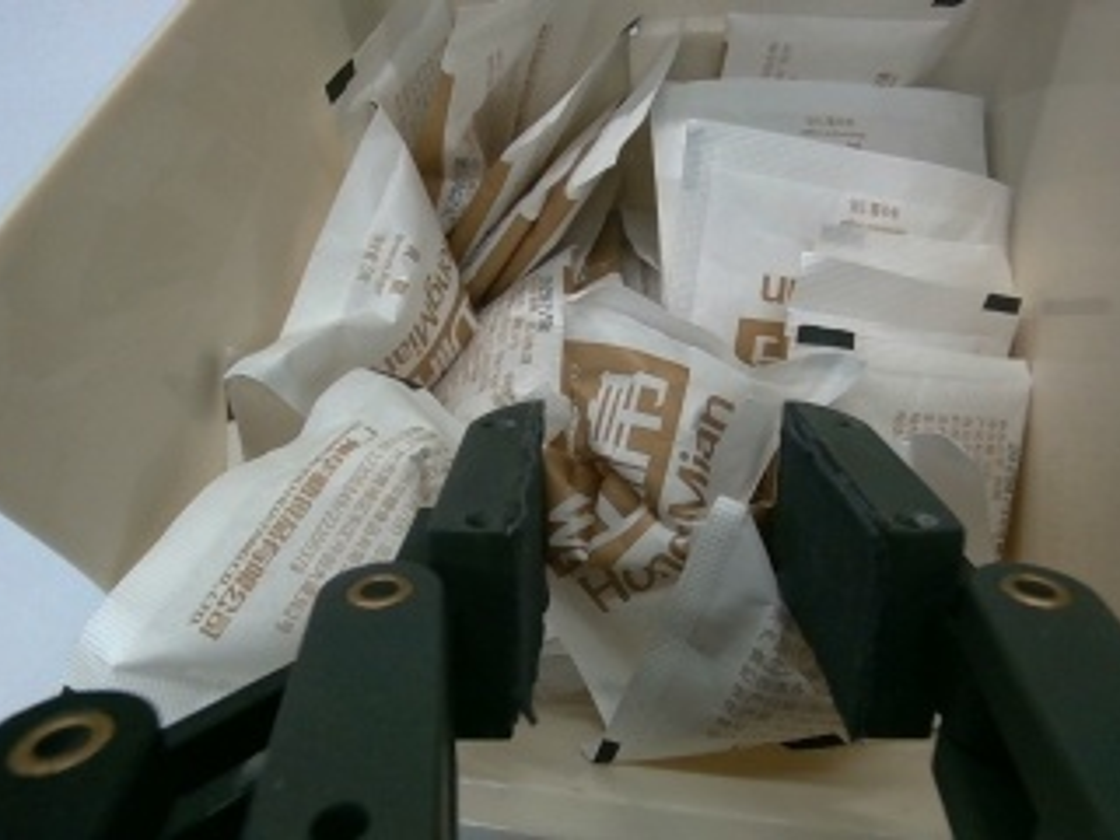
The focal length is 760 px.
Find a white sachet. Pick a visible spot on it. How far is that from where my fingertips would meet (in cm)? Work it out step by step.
Where the fingertips would meet: pixel (660, 478), depth ≈ 11.2 cm
White sachet: pixel (376, 316), depth ≈ 12.8 cm
Ahead = object depth − fingertip depth = 12.8 − 11.2 = 1.6 cm
Right of the fingertips ≈ -4.7 cm
Down from the fingertips ≈ -2.6 cm
Straight-line distance = √(ahead² + right² + down²) = √(1.6² + (-4.7)² + (-2.6)²) = 5.6 cm
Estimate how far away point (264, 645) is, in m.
0.096
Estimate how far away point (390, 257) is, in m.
0.133
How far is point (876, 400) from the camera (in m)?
0.115
